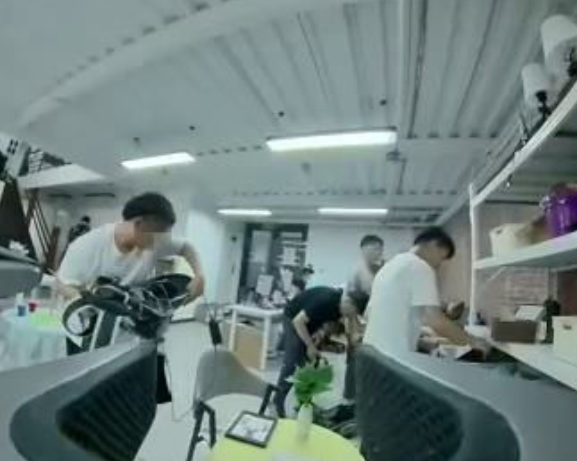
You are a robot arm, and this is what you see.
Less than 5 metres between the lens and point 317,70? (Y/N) Y.
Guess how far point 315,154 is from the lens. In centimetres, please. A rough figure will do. The depth is 385 centimetres.
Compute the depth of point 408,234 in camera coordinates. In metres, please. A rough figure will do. It's 5.50 metres away.
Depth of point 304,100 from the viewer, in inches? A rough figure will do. Roughly 101 inches from the viewpoint.
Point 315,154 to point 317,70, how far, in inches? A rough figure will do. About 69 inches, straight-line.
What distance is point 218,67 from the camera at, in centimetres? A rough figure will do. Estimated at 210 centimetres.
